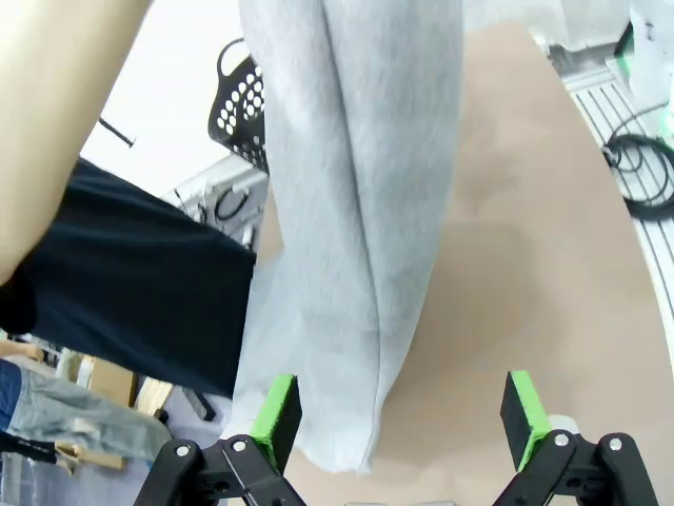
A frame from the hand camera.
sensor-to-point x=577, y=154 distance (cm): 42.7
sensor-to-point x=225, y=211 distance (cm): 244.1
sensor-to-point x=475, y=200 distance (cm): 48.7
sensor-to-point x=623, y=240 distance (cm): 35.2
